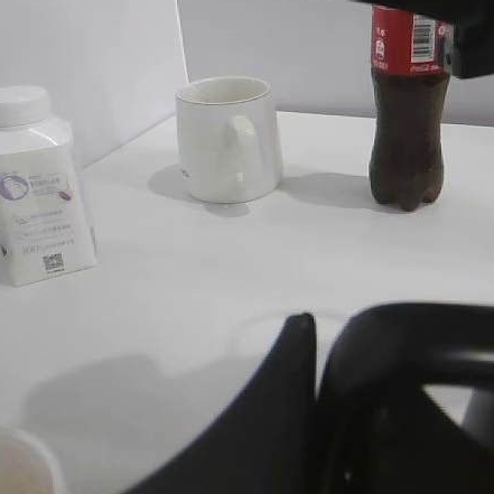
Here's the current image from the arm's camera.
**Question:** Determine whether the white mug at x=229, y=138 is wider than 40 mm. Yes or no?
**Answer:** Yes.

